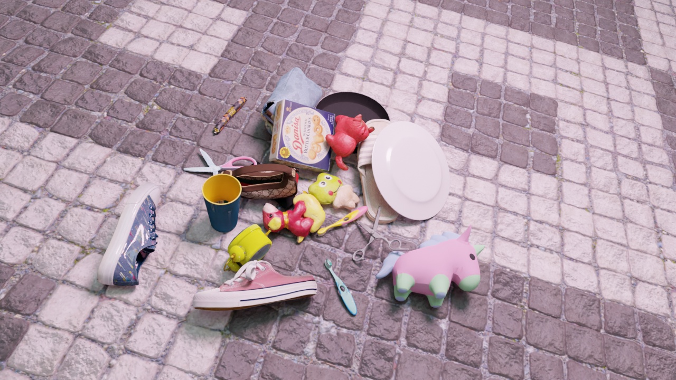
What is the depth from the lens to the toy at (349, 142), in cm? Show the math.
Edge pixels: (364, 122), (336, 164)
True size parallel to the image plane ≈ 12.1 cm
Size in pixels = √((364 - 336)² + (164 - 122)²) = 50 px
Focal length ≈ 480 px
Depth = focal length × true size / size in pixels = 480 × 12.1 / 50 = 116.2 cm
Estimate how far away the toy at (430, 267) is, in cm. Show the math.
Edge pixels: (393, 282), (484, 247)
True size parallel to the image plane ≈ 20.6 cm
Size in pixels = √((484 - 393)² + (282 - 247)²) = 97 px
Depth = focal length × true size / size in pixels = 480 × 20.6 / 97 = 101.9 cm
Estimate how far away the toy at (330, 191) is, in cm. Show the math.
Edge pixels: (315, 181), (354, 208)
True size parallel to the image plane ≈ 11.1 cm
Size in pixels = √((354 - 315)² + (208 - 181)²) = 47 px
Depth = focal length × true size / size in pixels = 480 × 11.1 / 47 = 113.4 cm
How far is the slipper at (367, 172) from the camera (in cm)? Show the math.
Edge pixels: (371, 119), (380, 223)
True size parallel to the image plane ≈ 25.0 cm
Size in pixels = √((380 - 371)² + (223 - 119)²) = 104 px
Depth = focal length × true size / size in pixels = 480 × 25.0 / 104 = 115.4 cm
